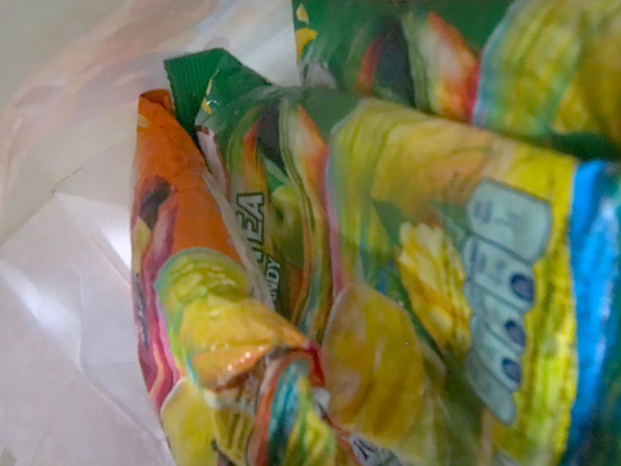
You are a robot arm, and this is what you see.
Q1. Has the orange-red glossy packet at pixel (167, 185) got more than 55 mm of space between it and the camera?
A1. yes

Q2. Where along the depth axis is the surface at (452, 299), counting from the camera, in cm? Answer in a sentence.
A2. Looking through the camera, the surface at (452, 299) is about 8.2 cm away.

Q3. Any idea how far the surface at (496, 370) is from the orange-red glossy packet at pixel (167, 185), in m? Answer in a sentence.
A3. Measured point to point, the surface at (496, 370) and the orange-red glossy packet at pixel (167, 185) are 0.088 m apart.

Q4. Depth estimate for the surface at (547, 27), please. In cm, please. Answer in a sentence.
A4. The camera is separated from the surface at (547, 27) by 6.8 cm.

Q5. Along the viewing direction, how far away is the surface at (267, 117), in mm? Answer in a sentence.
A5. From where the picture was taken, the surface at (267, 117) is about 116 mm away.

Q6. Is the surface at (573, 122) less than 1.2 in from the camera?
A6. no

